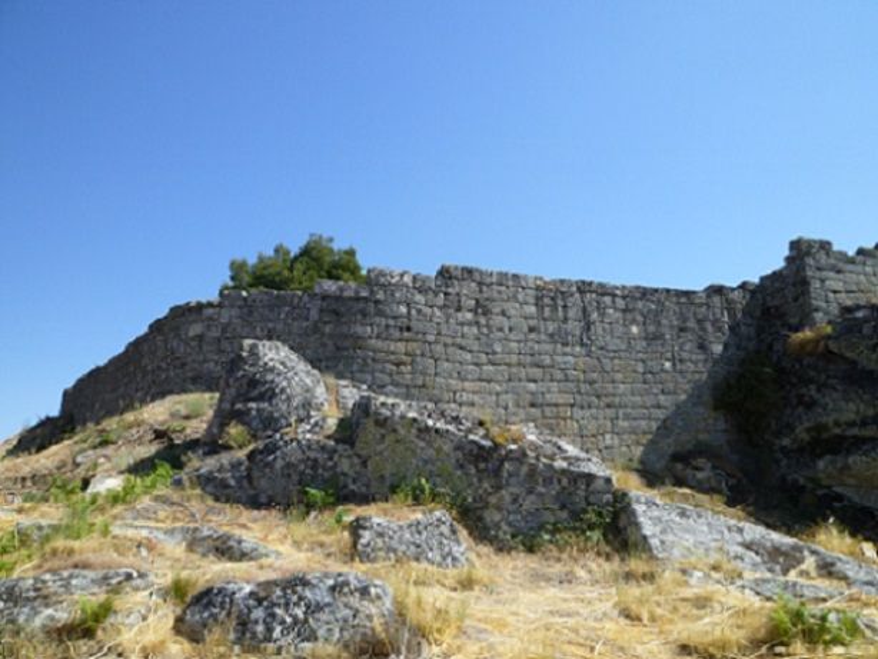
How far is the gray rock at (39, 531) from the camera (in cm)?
565.2
